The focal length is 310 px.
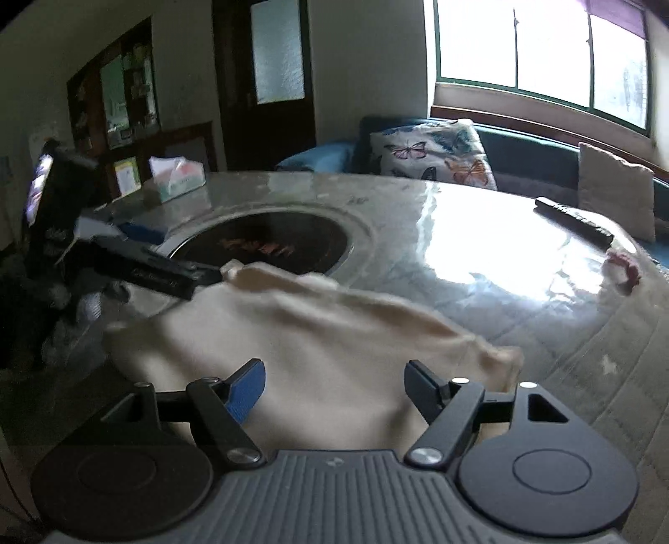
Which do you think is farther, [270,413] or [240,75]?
[240,75]

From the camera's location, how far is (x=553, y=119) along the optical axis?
5.422 ft

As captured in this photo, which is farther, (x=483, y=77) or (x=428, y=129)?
(x=483, y=77)

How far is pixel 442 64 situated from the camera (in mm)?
1904

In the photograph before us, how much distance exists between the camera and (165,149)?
2.315 meters

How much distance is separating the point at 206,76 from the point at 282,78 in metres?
0.661

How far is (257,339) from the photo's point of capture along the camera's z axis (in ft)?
0.643

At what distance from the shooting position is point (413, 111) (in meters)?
1.647

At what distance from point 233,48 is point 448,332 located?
108.55 inches

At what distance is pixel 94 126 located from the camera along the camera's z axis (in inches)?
111.40

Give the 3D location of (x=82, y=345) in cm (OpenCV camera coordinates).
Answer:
(-23.8, 5.3, 21.8)

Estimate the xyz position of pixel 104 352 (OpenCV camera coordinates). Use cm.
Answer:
(-20.1, 5.5, 21.2)

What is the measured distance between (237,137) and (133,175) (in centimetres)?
242.8

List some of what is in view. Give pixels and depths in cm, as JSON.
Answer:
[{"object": "black remote", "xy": [573, 220], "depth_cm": 38.4}, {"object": "butterfly cushion", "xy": [431, 155], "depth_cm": 137.5}, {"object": "cream garment", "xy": [318, 335], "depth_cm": 19.5}, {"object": "round dark cooktop", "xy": [268, 245], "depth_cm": 36.3}]

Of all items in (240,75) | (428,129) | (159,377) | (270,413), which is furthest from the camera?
(240,75)

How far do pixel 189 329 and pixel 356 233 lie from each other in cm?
23.4

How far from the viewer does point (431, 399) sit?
10.2 centimetres

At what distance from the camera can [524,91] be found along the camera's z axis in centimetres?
173.8
